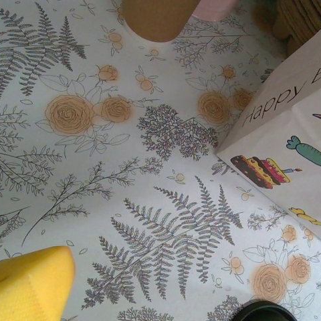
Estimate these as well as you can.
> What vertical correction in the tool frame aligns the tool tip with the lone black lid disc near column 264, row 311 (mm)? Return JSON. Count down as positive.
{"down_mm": 163}
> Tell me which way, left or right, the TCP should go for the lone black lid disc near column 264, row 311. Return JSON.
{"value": "right"}
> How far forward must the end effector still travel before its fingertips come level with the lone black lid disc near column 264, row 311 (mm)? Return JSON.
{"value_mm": 89}
